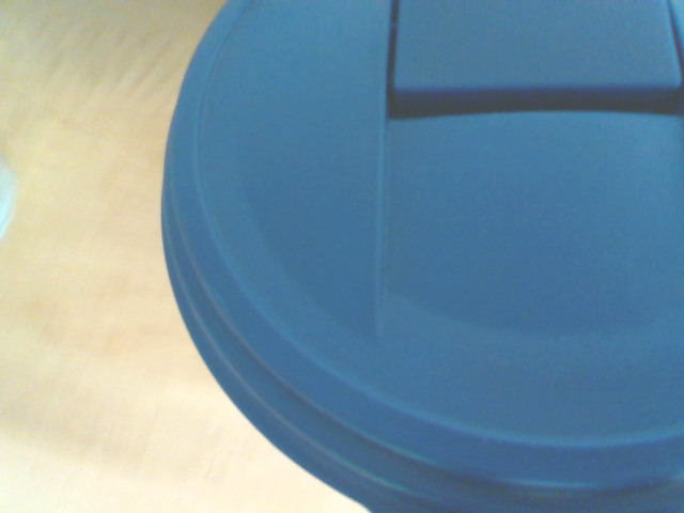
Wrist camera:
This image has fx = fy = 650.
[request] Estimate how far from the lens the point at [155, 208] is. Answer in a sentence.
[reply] It's 15.5 inches away.
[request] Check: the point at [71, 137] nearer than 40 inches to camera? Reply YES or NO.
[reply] YES
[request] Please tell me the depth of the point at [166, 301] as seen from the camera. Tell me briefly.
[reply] Roughly 15.1 inches.
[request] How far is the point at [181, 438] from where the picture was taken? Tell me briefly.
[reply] 14.5 inches from the camera.
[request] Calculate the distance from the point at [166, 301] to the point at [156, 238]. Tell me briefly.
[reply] About 1.5 inches.
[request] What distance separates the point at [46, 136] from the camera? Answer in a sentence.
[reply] It's 16.1 inches away.
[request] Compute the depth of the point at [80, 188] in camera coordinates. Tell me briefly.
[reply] Around 15.8 inches.
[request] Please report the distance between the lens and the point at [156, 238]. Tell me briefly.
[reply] 15.4 inches, roughly.
